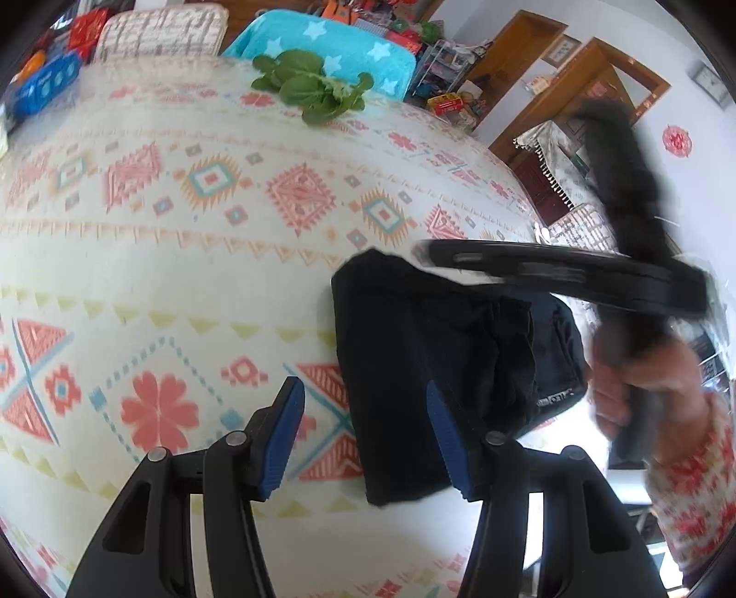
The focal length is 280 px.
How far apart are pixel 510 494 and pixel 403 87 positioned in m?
0.794

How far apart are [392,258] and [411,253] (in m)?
0.097

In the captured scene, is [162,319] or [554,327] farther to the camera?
[554,327]

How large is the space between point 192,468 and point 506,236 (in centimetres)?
49.3

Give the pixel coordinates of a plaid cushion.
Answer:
(161, 32)

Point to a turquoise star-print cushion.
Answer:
(331, 50)

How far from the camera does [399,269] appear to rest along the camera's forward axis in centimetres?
19.5

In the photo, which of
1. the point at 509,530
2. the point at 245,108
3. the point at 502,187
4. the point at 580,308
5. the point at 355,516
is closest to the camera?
the point at 509,530

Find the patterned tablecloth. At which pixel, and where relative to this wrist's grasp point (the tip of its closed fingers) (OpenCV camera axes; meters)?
[183, 239], offset (-0.144, -0.089, 0.055)

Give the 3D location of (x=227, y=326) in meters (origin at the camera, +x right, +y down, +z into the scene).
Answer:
(-0.095, 0.012, 0.176)

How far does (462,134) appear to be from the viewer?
616mm

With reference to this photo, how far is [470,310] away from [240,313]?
17.1 centimetres

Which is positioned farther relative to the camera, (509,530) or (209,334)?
(209,334)

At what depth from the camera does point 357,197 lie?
29.3 cm

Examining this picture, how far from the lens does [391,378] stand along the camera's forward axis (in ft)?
0.569

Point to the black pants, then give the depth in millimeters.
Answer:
(432, 368), 182 millimeters

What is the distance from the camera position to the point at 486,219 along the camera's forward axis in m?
0.414

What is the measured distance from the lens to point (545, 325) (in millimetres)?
313

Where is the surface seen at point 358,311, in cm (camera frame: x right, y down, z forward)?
(-0.5, 0.1, 19.5)

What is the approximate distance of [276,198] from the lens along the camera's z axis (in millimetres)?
243

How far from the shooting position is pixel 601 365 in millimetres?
122
